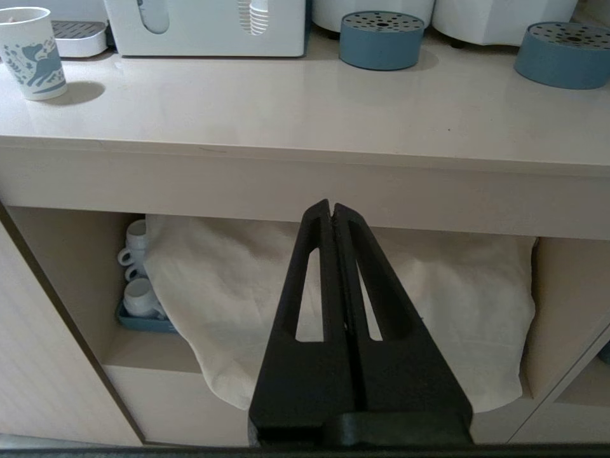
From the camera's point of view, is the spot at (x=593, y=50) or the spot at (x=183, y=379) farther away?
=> The spot at (x=183, y=379)
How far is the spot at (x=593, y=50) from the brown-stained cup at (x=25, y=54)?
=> 0.669 meters
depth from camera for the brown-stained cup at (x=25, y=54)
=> 0.458 meters
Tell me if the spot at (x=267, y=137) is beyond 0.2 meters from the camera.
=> Yes
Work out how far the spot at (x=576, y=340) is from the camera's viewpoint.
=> 0.632 meters
